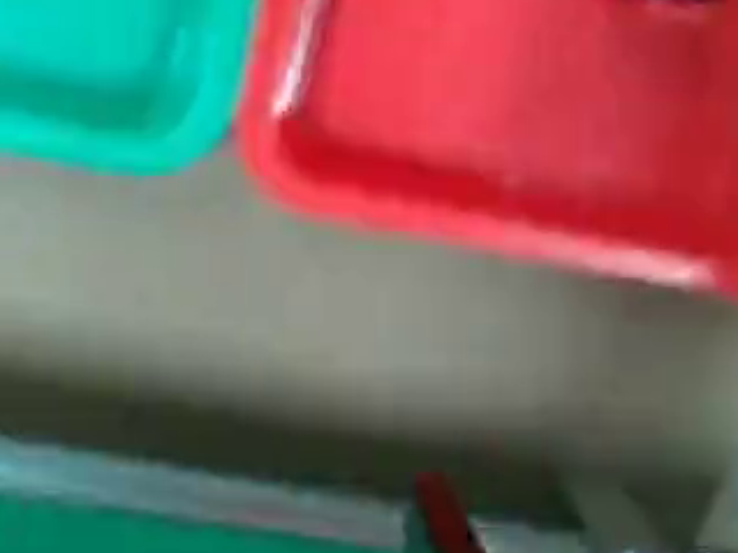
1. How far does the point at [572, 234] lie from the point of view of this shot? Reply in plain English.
Relative to the camera, the point at [572, 234] sits at a depth of 14.1 in.
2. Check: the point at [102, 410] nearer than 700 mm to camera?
Yes.
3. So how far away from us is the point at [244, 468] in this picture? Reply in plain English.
From the lens, the point at [244, 468] is about 16.2 in away.
